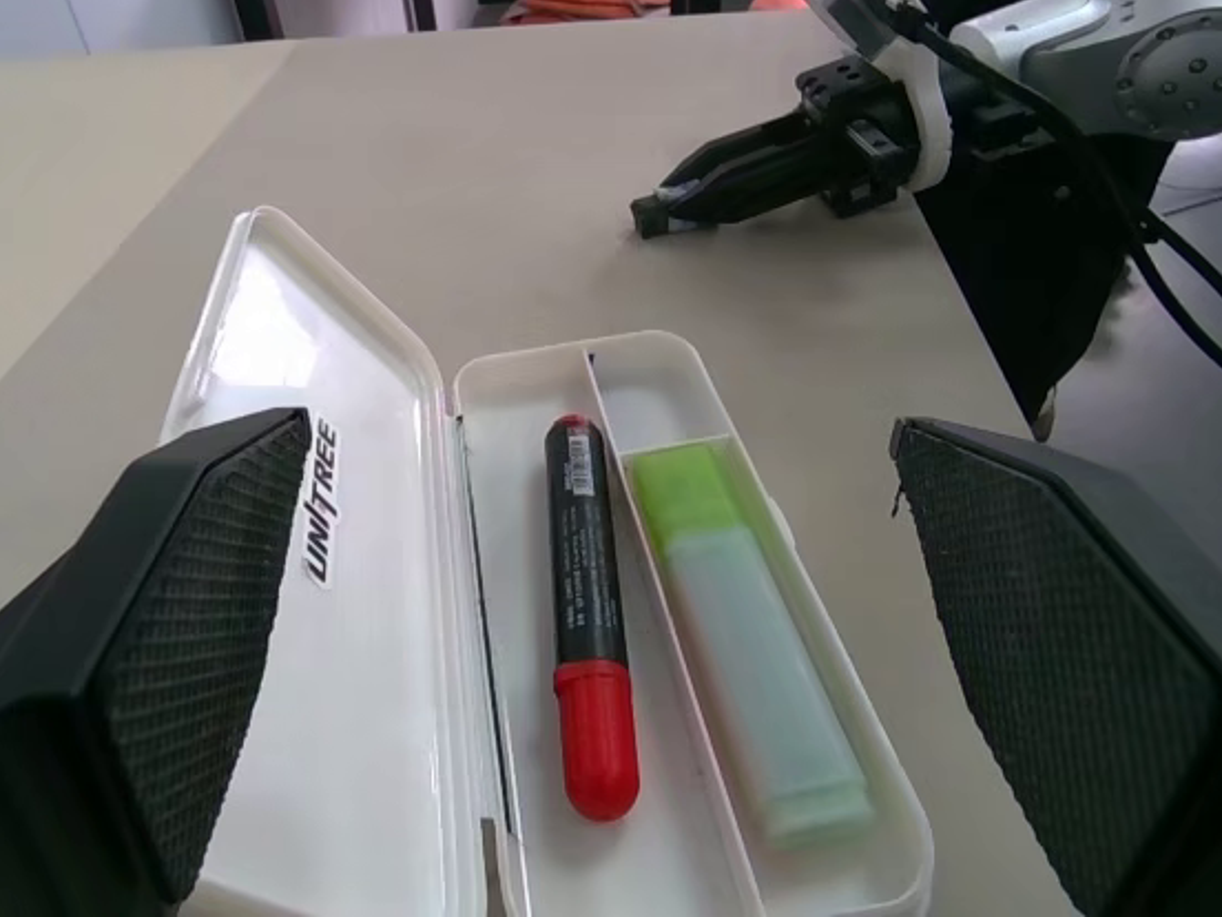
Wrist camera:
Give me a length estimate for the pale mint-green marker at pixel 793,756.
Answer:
10.9 centimeters
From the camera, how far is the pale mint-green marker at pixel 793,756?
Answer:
18.7 centimeters
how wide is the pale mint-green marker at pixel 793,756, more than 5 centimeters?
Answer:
No
